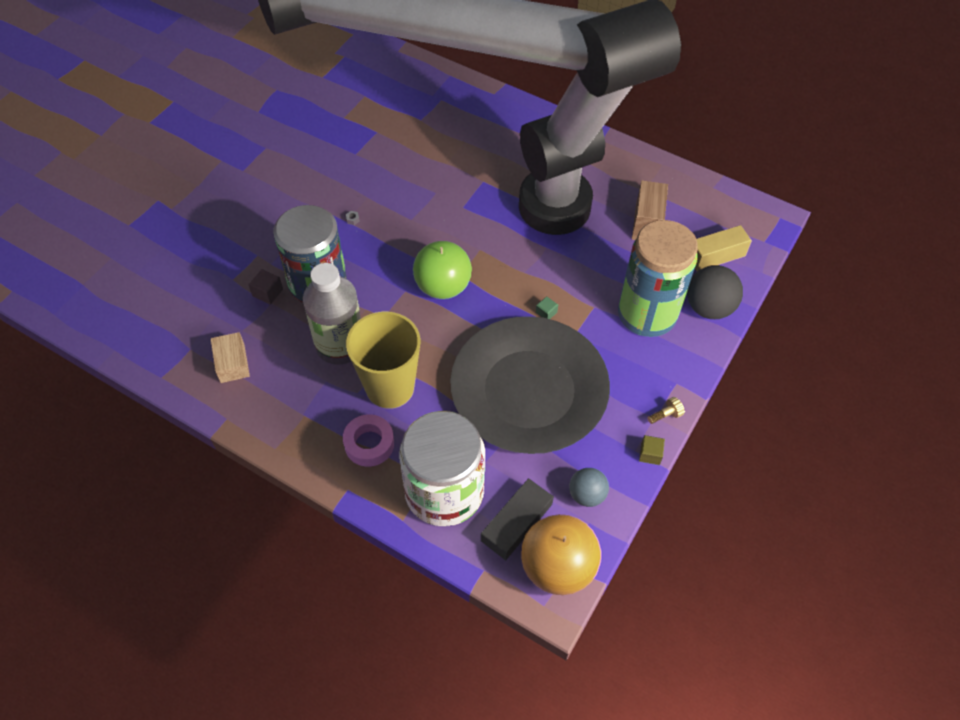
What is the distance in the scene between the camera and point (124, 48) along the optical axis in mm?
1411

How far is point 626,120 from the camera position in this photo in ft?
8.728

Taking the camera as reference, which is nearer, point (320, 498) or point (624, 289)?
point (320, 498)

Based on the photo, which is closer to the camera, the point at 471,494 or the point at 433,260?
the point at 471,494

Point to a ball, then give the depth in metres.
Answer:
(589, 487), 0.989 metres

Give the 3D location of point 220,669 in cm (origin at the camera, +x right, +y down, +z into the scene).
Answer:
(-51.3, 61.2, 184.0)

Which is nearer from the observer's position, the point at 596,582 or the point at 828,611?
the point at 596,582

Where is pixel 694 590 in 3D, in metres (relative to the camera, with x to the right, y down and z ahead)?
(0.446, 0.479, 1.933)

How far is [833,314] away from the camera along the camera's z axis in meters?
2.307

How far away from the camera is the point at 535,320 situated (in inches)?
44.47

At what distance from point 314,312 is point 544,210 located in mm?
345

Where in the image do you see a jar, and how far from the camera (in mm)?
(442,468), 920 mm

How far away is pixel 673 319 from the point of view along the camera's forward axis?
1118mm

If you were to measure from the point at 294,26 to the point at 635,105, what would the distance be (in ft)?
5.937

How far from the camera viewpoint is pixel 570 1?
2.939m

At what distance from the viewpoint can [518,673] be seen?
184.1 centimetres

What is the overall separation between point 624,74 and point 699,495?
1333 millimetres

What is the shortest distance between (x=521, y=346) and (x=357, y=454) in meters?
0.240

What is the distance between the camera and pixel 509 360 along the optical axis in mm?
1116
